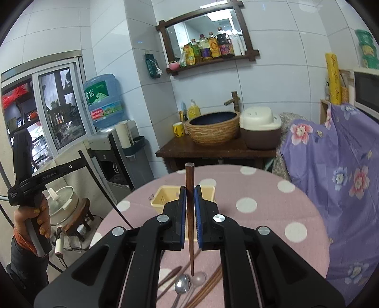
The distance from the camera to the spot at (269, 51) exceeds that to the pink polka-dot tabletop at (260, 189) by 0.299 m.
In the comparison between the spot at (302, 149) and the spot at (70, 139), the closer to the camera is the spot at (302, 149).
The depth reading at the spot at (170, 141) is 1.161 m.
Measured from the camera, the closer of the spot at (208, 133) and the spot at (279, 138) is the spot at (279, 138).
